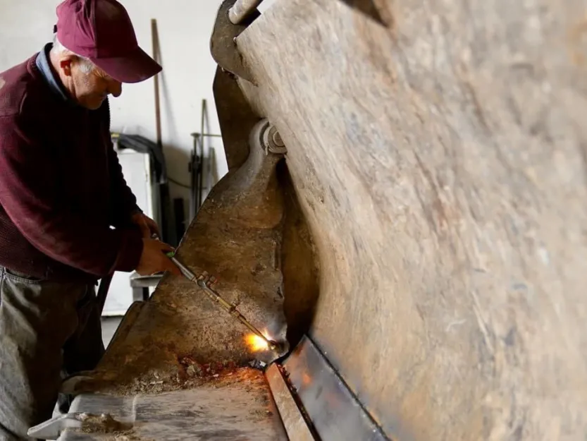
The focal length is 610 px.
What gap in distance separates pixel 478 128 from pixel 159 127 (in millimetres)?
3872

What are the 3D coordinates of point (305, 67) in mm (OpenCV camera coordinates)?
(18, -239, 956)

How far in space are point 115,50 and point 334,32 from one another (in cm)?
91

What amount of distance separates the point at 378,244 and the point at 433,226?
29 centimetres

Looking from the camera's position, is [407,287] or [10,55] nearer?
[407,287]

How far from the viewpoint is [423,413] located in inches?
41.8

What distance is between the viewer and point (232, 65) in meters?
1.39

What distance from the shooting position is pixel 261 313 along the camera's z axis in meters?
1.81

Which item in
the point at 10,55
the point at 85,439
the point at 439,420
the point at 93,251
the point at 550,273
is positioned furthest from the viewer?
the point at 10,55

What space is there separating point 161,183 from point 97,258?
2.53 m

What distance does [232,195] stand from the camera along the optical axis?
181cm

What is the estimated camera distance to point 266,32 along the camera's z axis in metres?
1.03

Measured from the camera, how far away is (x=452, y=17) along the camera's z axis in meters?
0.57

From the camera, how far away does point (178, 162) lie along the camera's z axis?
4339 millimetres

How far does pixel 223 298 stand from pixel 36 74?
2.66 feet

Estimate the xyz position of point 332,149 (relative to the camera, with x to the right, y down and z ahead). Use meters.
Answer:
(0.07, -0.13, 1.11)

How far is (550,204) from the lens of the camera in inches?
22.7

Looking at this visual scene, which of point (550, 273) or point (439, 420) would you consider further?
point (439, 420)

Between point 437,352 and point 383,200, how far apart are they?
28 cm

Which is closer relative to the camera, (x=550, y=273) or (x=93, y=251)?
(x=550, y=273)

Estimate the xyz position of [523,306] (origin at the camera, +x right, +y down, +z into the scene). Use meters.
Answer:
(0.27, 0.10, 0.73)

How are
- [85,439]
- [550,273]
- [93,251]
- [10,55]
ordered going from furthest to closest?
[10,55] > [93,251] > [85,439] > [550,273]

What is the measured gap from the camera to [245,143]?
1865 millimetres
